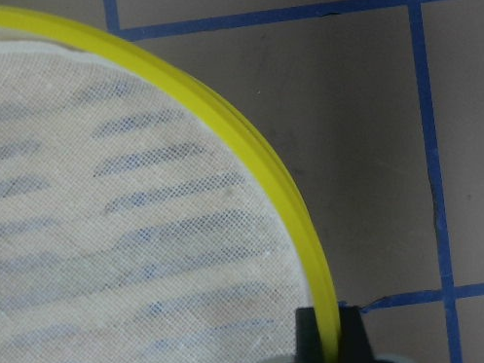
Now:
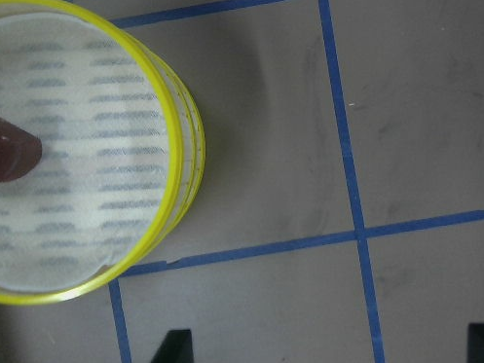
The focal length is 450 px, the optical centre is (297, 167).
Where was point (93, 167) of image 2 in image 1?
out of view
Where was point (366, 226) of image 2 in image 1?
hidden
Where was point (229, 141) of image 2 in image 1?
hidden
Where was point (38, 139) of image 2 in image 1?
out of view
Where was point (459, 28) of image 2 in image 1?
[279, 92]
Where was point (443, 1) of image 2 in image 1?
[261, 59]
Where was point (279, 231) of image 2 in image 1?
hidden
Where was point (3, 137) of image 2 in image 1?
out of view
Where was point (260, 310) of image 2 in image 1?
out of view
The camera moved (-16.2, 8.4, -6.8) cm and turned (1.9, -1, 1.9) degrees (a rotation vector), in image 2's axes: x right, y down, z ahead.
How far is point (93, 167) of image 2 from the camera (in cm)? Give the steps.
Same point in image 1: out of view, so can't triangulate
Depth: about 34.9 cm
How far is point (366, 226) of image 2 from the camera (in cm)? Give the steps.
Same point in image 1: hidden, so can't triangulate
Depth: about 43.1 cm
